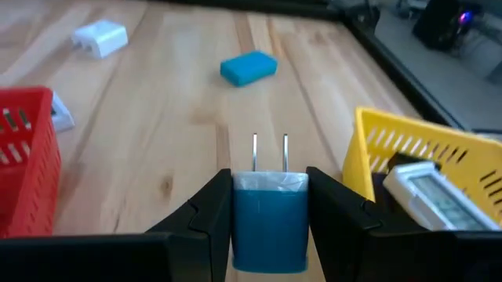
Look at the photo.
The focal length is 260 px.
In this wrist-camera shot, is the white plug at (100, 37) to the right or the left of the yellow tray at (389, 133)?
Left
hey, quick one: if someone slid the yellow tray at (389, 133) over to the teal charger block at (253, 66), would it be getting closer to the camera or farther from it?
Farther
What vertical direction in the picture is the teal charger block at (253, 66) from the yellow tray at (389, 133), up or down?
Up
If the fingers spread to 4 centimetres, is the white plug at (100, 37) narrow enough for them?
No
To end up at the teal charger block at (253, 66), should the yellow tray at (389, 133) be nudged left or right?
Left
Starting from the white plug at (100, 37), which way in the image do you go to reach the yellow tray at (389, 133): up or down?
Down
